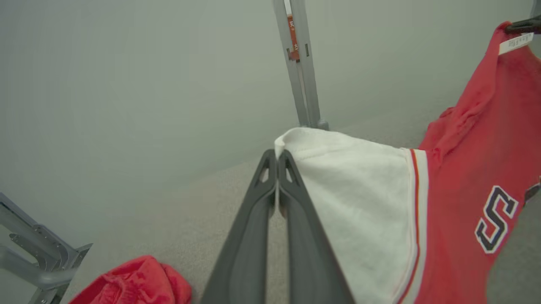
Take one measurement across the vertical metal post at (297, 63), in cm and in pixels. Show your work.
Actual size ~ 8.1 cm
Edges: (287, 66), (312, 61)
Size in pixels = sqrt((312 - 287)**2 + (66 - 61)**2) = 25 px
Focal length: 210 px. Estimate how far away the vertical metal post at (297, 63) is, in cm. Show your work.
Distance from the camera = focal length * actual size / size in pixels = 210 * 8.1 / 25 = 68.0 cm
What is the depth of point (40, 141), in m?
0.570
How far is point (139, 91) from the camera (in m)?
0.572
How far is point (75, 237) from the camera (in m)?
0.753
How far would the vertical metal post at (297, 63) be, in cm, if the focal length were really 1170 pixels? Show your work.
Distance from the camera = focal length * actual size / size in pixels = 1170 * 8.1 / 25 = 379.1 cm
